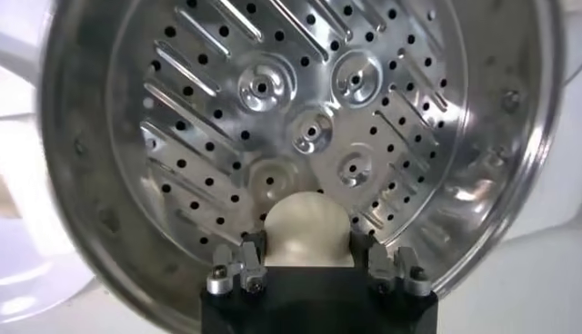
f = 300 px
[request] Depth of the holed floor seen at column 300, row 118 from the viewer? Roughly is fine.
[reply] Approximately 228 millimeters
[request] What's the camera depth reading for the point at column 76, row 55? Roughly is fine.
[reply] Approximately 135 millimeters
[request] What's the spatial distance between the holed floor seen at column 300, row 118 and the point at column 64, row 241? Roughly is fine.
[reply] Approximately 169 millimeters
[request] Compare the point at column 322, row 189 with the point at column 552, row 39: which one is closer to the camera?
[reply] The point at column 552, row 39
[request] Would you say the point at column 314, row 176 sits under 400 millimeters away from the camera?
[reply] Yes
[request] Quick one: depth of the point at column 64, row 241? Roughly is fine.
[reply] Approximately 170 millimeters
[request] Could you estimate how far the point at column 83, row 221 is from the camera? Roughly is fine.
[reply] Approximately 149 millimeters
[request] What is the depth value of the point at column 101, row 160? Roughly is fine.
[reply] Approximately 179 millimeters
